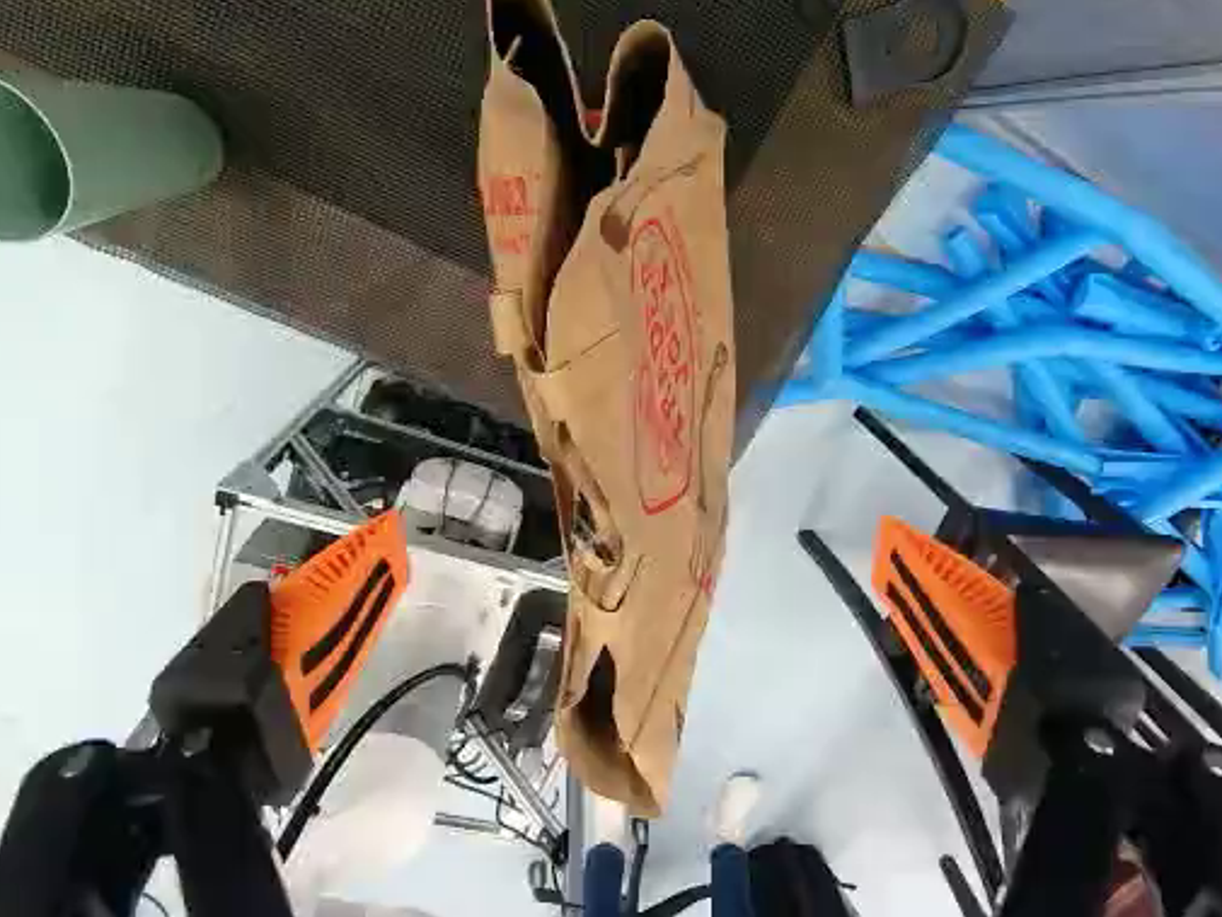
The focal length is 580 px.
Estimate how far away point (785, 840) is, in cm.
200.8
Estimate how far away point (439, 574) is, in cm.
68.9
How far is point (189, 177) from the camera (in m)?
0.405
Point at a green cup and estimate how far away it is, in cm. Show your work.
Pixel: (25, 156)
Edges: (55, 231), (64, 81)
Size in pixels = sqrt((64 - 55)^2 + (231 - 81)^2) = 150 px
Real size ≈ 8.9 cm
Distance from the camera = focal length * real size / size in pixels = 580 * 8.9 / 150 = 34.4 cm
